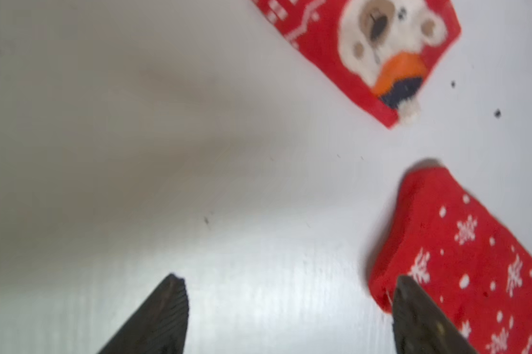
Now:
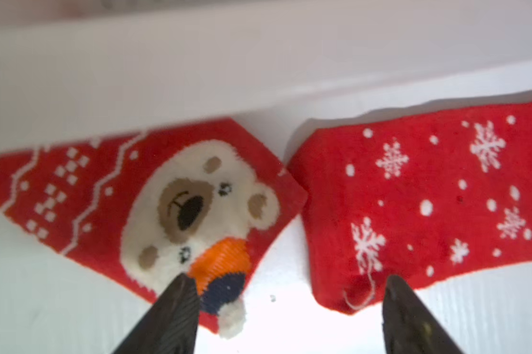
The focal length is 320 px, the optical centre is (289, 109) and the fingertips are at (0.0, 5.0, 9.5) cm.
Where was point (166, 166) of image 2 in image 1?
out of view
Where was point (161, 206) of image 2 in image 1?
[362, 15]
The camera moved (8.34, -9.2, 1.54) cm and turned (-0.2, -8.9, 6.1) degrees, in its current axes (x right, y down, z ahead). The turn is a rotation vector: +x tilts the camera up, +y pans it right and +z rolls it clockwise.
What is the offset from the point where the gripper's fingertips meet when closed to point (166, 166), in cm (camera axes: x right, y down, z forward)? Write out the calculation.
Match in image 1: out of view, so can't triangulate
Depth ≈ 12.7 cm
Right of the camera ≈ -4.9 cm
Down from the camera ≈ 2.1 cm
From the fingertips = (right, down, depth) - fingertips = (-4.9, 2.1, 12.7) - (0.0, 5.0, 9.5) = (-4.9, -2.9, 3.2) cm
Between the fingers? no
